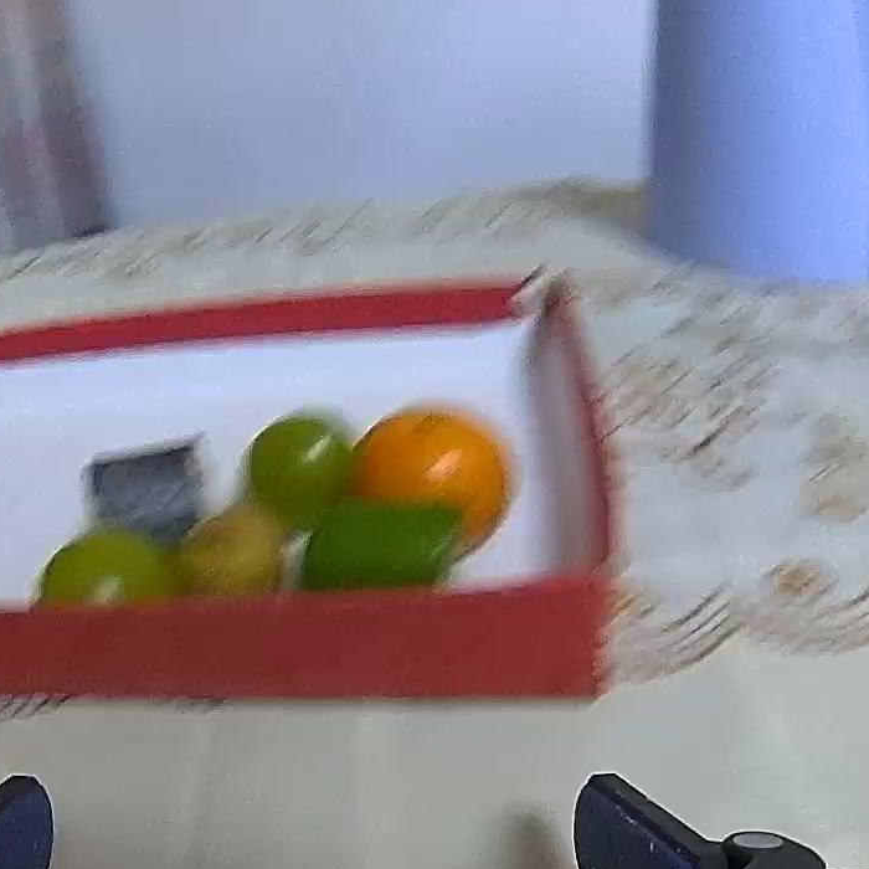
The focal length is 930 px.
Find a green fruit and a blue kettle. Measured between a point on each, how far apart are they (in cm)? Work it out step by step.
Green fruit: pixel (106, 566), depth ≈ 21.7 cm
Blue kettle: pixel (788, 152), depth ≈ 39.1 cm
Offset across the image ≈ 35.6 cm
Depth offset = 39.1 − 21.7 = 17.4 cm
Total distance = √(offset across the image² + depth offset²) = √(35.6² + 17.4²) = 39.6 cm
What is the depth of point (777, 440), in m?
0.29
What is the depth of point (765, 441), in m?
0.29
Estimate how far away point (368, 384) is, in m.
0.35
